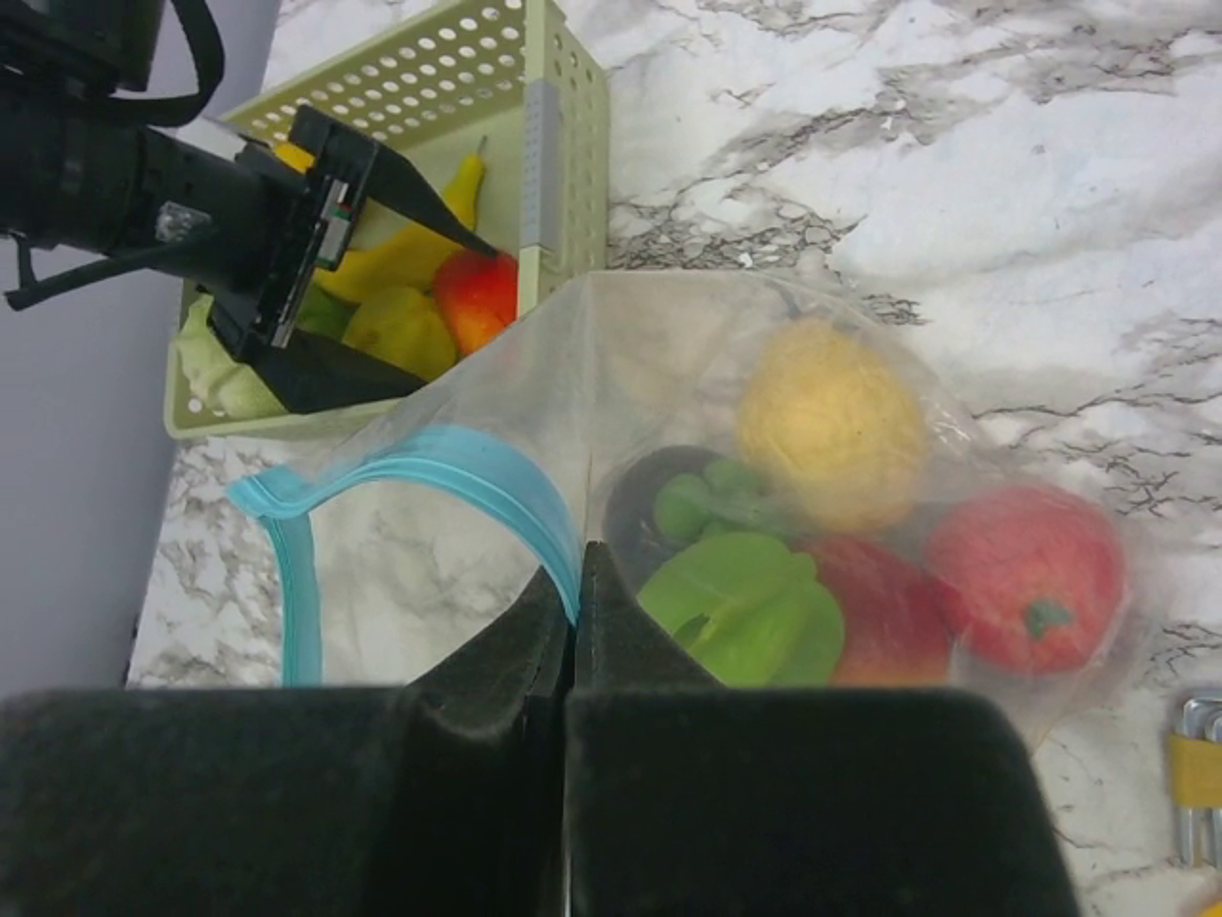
From the look of it, the red tomato seen at (1028, 558) is 25.8 cm from the camera.
For the red tomato seen at (1028, 558), the width is 6.2 cm.
A gripper closing on the yellow fruit seen at (829, 421) needs an opening of about 8.9 cm.
The image puts the yellow fruit seen at (829, 421) at a depth of 30.8 cm.
